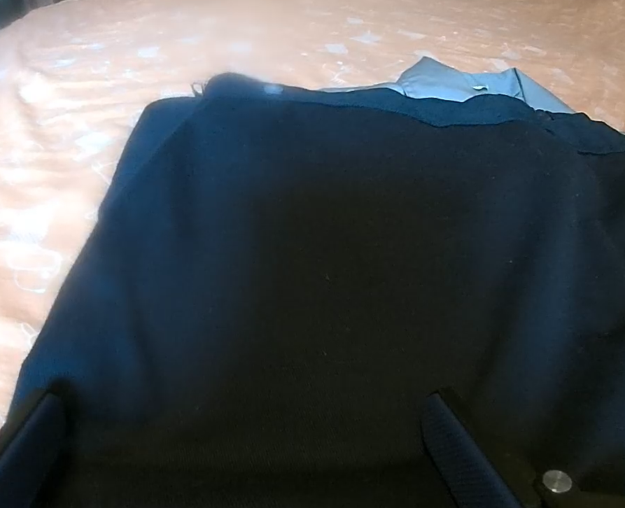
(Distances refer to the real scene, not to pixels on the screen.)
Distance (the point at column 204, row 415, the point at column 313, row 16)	23 inches
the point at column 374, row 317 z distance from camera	6 inches
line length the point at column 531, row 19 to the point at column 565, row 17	5 inches
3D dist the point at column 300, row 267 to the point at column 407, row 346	2 inches
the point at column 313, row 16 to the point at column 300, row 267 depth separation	15 inches
